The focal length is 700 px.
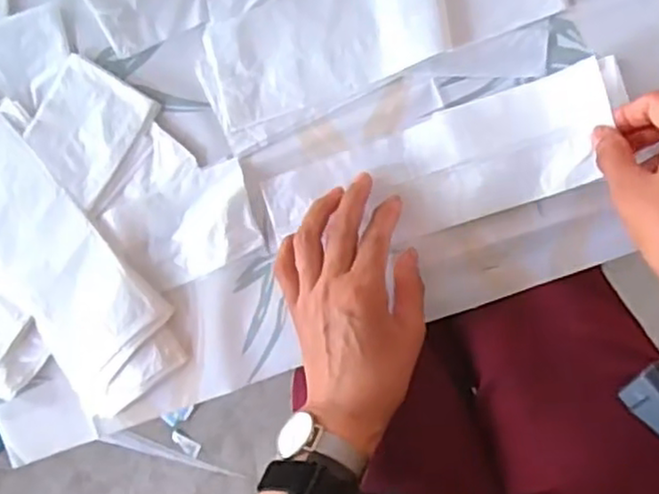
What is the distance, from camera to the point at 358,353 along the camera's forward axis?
1.443 feet

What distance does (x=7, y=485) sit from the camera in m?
1.16

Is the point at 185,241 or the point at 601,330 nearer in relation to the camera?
the point at 601,330

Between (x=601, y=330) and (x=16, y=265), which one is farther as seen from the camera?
(x=16, y=265)

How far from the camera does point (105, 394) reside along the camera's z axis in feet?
1.78

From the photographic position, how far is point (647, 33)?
482 mm

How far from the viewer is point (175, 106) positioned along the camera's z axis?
53.8cm

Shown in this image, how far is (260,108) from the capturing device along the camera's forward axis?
0.53 meters

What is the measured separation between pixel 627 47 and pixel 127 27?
36.8 centimetres

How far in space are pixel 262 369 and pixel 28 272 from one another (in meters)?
0.20

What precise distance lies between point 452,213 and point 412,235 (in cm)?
3.2

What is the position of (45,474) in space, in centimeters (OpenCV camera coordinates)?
(-47.5, 38.0, 115.2)

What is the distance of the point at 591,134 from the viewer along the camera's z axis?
0.47 m

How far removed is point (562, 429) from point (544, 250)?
122 millimetres

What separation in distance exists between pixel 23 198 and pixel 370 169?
27.8 cm

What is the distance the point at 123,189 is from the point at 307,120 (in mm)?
155

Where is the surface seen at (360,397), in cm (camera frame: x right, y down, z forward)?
(2.0, 9.5, 44.0)

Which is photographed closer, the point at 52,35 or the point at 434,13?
the point at 434,13

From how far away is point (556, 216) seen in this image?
490 millimetres

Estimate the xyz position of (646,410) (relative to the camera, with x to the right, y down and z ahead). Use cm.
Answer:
(16.8, 8.6, 37.4)

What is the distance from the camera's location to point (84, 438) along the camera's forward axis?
1.850 ft
